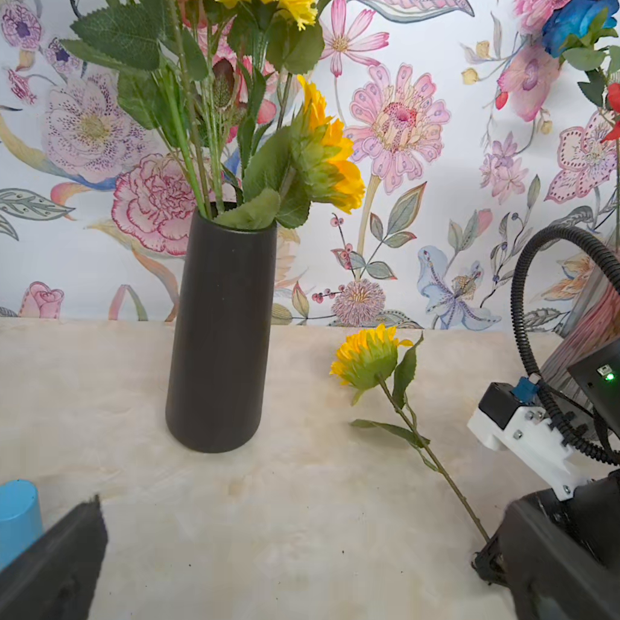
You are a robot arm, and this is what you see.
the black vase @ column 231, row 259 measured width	8 cm
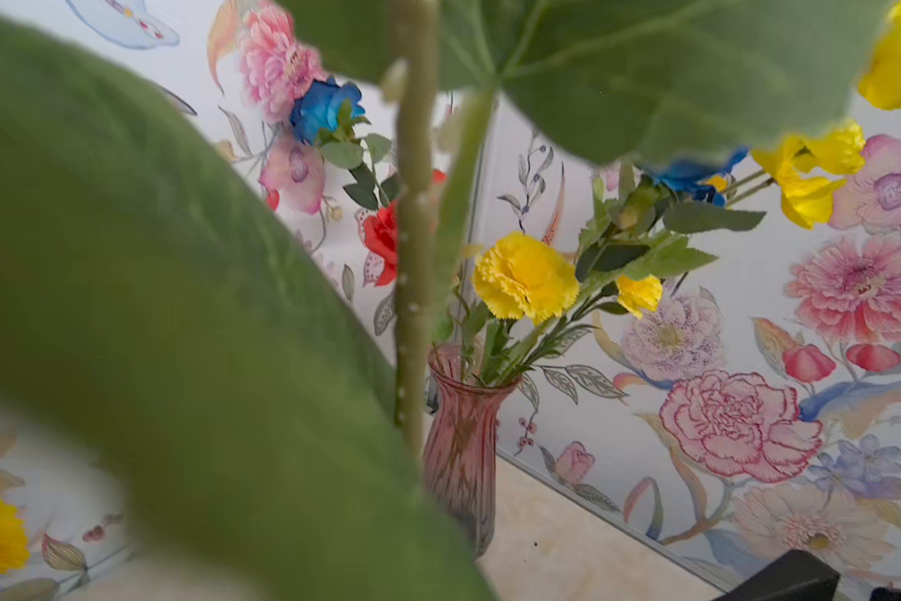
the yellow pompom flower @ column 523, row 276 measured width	7 cm
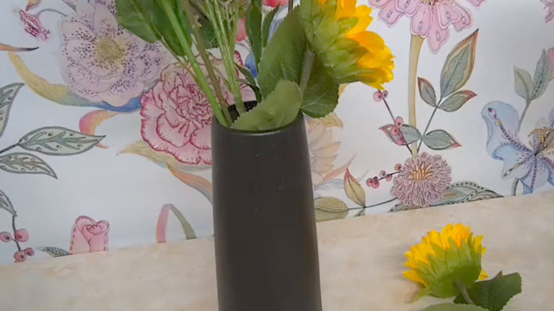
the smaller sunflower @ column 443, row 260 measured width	8 cm
